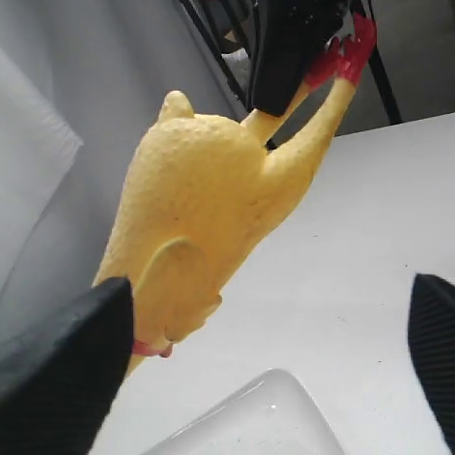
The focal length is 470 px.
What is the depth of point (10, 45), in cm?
79.7
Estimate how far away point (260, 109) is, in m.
0.261
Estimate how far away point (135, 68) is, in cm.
98.9
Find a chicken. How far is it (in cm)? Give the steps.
Position in the image: (206, 193)
Endpoints: (144, 137), (285, 217)
Apparent size = sqrt((285 - 144)^2 + (217 - 137)^2) = 162 px
Real size ≈ 6.0 cm
Depth = focal length * real size / apparent size = 470 * 6.0 / 162 = 17.4 cm
